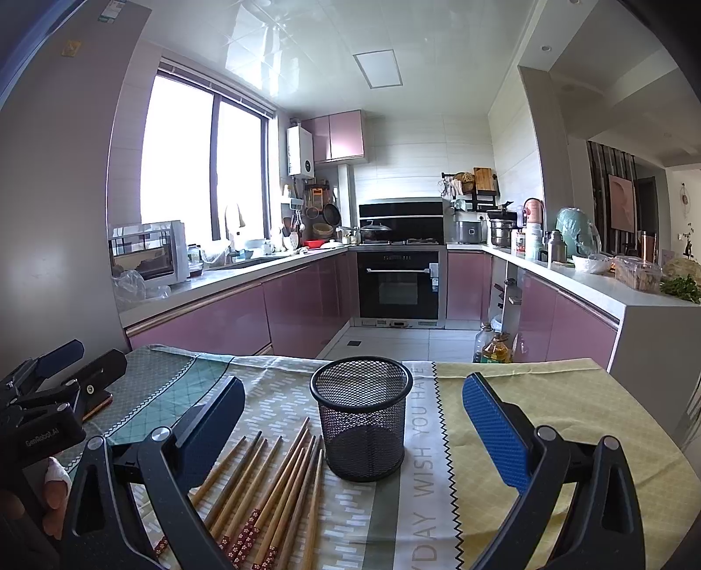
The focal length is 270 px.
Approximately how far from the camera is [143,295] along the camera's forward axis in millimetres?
599

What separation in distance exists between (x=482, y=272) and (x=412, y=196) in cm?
112.1

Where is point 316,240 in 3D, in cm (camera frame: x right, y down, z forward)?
(-34.0, -60.0, 252.5)

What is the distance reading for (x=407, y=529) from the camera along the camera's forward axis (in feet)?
0.509

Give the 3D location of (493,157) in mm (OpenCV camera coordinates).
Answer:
(1534, -1590, 2315)

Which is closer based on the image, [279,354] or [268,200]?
[279,354]

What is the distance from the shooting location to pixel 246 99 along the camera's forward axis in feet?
5.478

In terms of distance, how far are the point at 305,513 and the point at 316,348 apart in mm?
1714

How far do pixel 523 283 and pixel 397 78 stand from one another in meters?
1.922

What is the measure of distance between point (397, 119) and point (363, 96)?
1.987 ft

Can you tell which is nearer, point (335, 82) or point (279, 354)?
point (279, 354)

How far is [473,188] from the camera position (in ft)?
7.949

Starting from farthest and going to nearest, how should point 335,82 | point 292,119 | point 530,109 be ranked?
point 292,119, point 335,82, point 530,109

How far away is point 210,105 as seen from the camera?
1402mm

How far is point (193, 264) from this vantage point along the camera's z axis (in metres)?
1.286

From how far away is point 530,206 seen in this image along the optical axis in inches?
54.04

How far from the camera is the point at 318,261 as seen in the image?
1869mm

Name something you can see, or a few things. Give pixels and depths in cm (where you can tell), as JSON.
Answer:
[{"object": "mesh cup", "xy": [363, 428]}, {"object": "chopsticks", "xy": [272, 484], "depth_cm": 20.6}, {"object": "cloth-covered table", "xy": [548, 394], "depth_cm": 28.8}]
